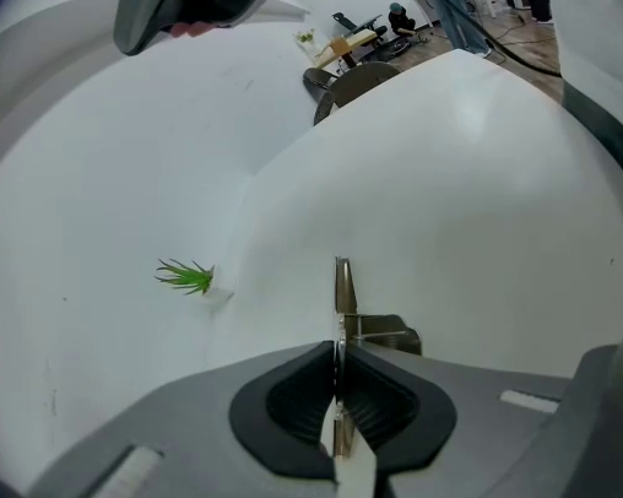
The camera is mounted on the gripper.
Estimate the true distance between point [256, 158] and the green plant located at [185, 276]. If something is missing from the image, reply "N/A".
457 mm.
How far off is point [415, 120] from whoever took this picture?
196 mm.
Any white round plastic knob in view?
No.
Do you have the table in sight?
Yes.
